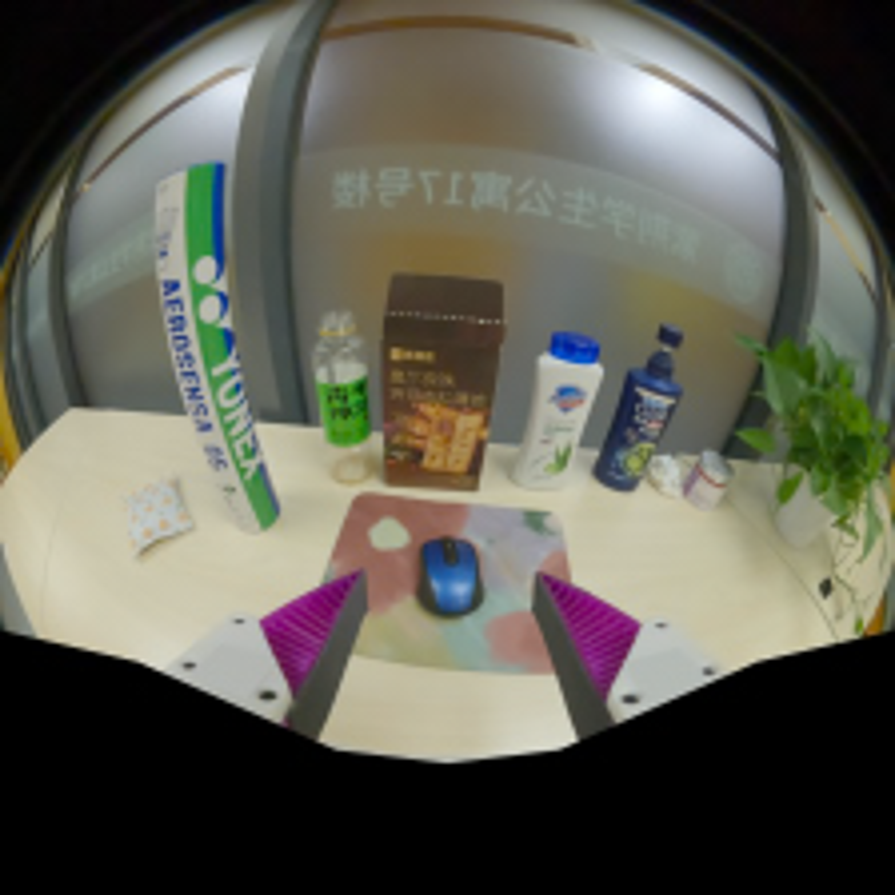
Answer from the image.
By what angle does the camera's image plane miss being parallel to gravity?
Around 37°.
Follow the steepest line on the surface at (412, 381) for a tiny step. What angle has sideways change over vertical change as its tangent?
Around 0°.
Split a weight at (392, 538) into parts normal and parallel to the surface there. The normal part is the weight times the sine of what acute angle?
Around 89°.
